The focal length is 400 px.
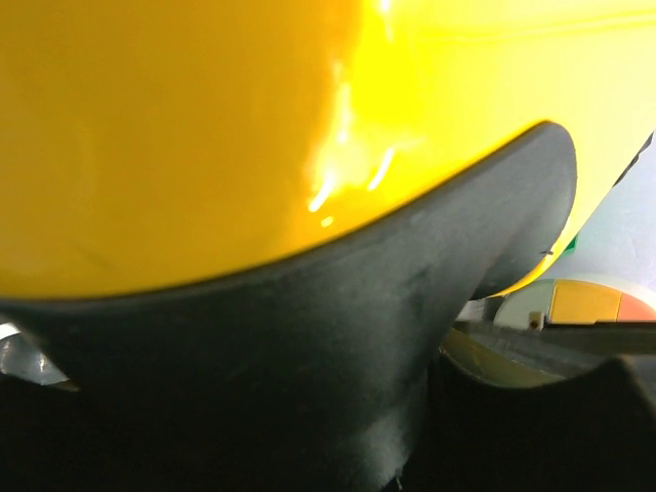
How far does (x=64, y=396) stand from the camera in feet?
0.105

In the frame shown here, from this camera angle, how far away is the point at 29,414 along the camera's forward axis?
32mm

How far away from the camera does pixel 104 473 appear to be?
2.9 cm

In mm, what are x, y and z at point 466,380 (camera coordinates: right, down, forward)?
(11, 11, 33)

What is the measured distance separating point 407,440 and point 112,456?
0.87 inches

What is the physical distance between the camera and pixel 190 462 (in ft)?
0.096

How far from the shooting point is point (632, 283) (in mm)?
674

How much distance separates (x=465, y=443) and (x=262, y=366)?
0.055ft

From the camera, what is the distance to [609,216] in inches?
29.28

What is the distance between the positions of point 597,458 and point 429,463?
0.042 feet

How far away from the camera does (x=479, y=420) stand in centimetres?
3.1

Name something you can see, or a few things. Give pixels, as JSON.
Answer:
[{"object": "luggage", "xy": [338, 174]}]

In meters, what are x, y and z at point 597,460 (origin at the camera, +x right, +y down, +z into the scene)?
(0.020, 0.016, 0.030)

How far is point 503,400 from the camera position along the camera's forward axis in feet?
0.107
